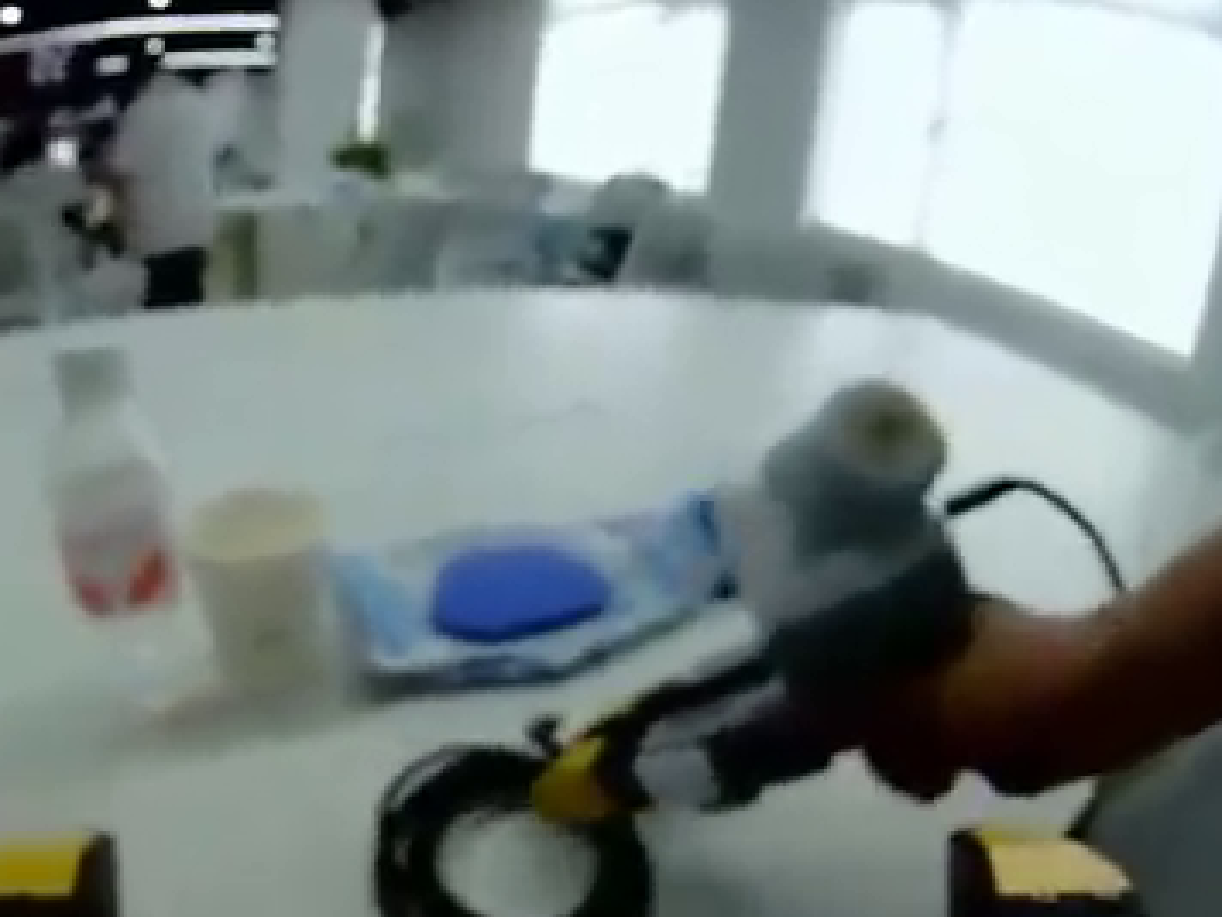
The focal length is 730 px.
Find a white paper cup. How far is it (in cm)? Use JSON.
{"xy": [255, 547], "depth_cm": 30.1}
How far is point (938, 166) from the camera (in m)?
2.179
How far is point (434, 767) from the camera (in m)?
0.299
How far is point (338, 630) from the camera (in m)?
0.389
